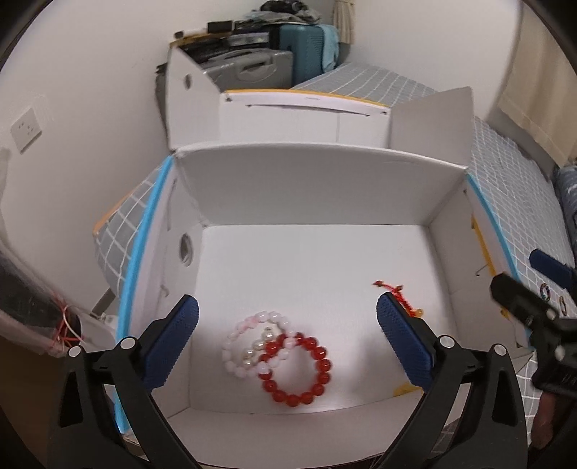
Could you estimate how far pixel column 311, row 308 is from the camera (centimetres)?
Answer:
22.6 centimeters, roughly.
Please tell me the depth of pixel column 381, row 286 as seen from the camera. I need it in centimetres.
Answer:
Looks like 24.1 centimeters.
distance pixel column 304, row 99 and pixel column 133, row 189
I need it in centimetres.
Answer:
Just about 65.1 centimeters.
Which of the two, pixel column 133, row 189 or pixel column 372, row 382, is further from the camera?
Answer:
Pixel column 133, row 189.
